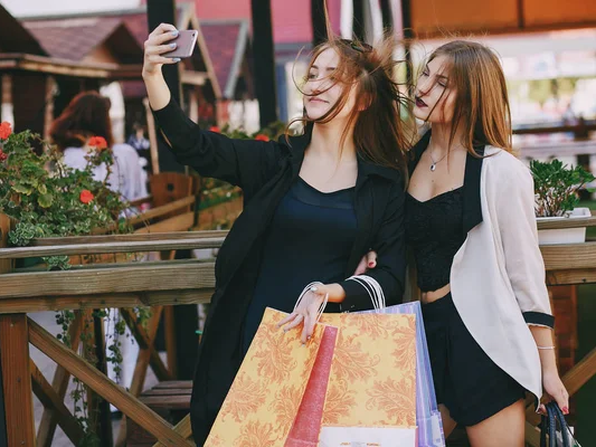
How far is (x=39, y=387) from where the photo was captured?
12.3 feet

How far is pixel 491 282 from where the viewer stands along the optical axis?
2.41m

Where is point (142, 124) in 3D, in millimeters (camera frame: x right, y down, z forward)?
(-1731, -1102, 10397)

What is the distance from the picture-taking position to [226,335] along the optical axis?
2557 millimetres

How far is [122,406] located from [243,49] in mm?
13164

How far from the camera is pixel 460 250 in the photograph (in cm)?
244

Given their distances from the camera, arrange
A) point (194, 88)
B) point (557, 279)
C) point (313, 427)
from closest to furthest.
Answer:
point (313, 427)
point (557, 279)
point (194, 88)

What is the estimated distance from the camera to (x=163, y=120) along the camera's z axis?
2387 millimetres

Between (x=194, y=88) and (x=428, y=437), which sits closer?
(x=428, y=437)

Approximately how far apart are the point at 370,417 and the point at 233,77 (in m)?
13.6

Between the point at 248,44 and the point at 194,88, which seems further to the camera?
the point at 248,44

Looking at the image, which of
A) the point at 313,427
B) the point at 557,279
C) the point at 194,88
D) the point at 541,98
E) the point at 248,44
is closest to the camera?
the point at 313,427

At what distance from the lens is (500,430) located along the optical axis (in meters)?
2.46

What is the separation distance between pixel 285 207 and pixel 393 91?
19.4 inches

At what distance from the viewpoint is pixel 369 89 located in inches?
101

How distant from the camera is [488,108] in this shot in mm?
2479

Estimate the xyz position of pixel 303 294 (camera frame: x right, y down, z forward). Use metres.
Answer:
(0.01, 0.17, 2.28)

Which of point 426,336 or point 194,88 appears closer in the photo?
point 426,336

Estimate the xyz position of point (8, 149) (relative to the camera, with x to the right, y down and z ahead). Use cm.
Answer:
(-112, -29, 360)

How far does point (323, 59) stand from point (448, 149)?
424mm

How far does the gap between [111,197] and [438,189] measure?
2.33 m

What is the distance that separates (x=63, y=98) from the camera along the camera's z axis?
9280 mm

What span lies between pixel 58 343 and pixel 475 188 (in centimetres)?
157
